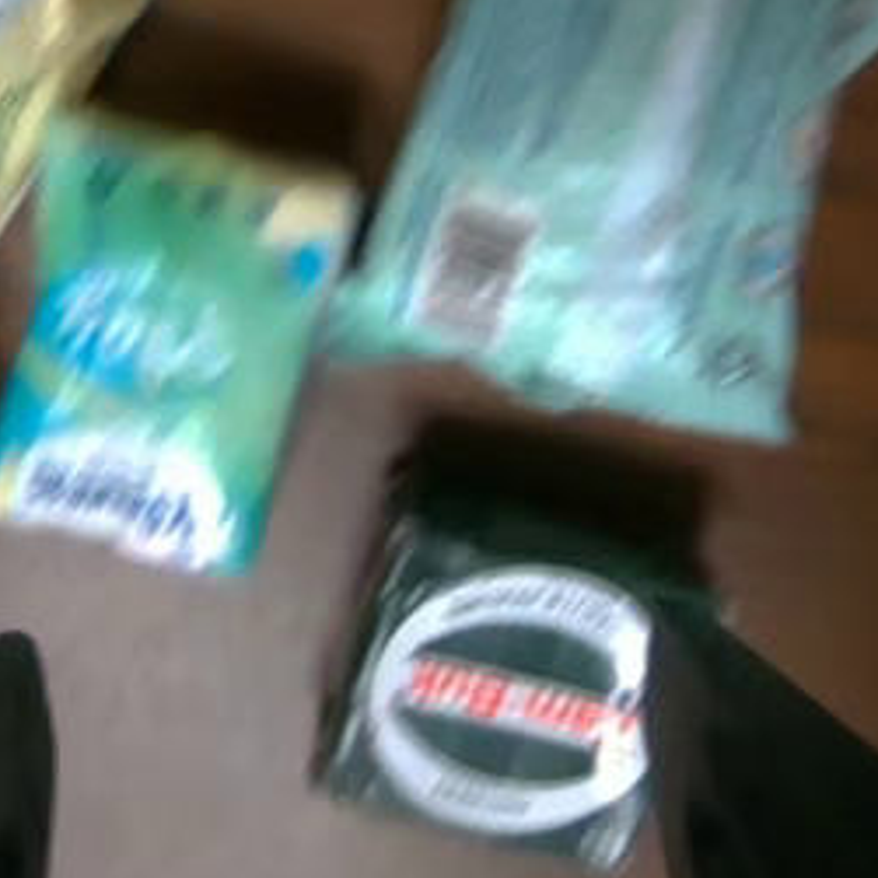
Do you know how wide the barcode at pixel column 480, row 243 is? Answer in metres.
~0.015 metres.
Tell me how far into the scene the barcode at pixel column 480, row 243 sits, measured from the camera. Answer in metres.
~0.184 metres.
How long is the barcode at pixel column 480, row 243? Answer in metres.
~0.022 metres.
